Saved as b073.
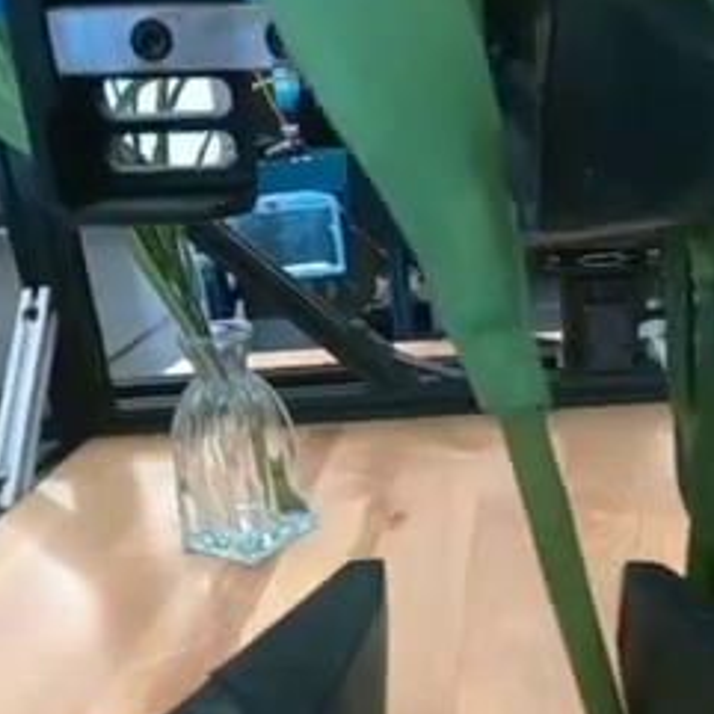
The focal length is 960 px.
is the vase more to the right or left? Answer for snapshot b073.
left
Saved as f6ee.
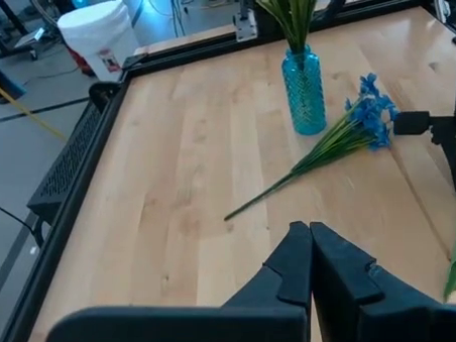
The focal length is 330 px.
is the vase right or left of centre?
right
